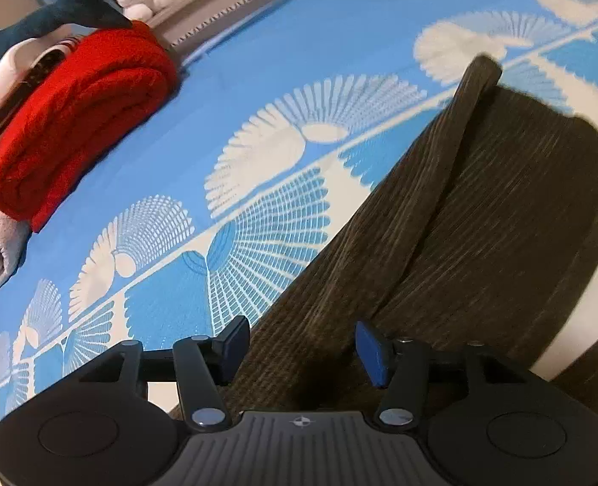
> Could you estimate how far the spot at (x=120, y=277) is from the camera in centimetres?
36.2 centimetres
> Could you estimate how far the spot at (x=169, y=281) is from the camera in centimetres?
31.6 centimetres
> Could you estimate how far the spot at (x=392, y=299) is from the camera in centimetres?
20.0 centimetres
> Could you estimate how far the spot at (x=347, y=329) is from the camera in centimetres?
19.0 centimetres
> Could you estimate how far the spot at (x=506, y=230) is from the camera in centimetres?
18.7 centimetres
> Could you estimate how far the spot at (x=403, y=147) is from the camera in centimetres?
26.9 centimetres
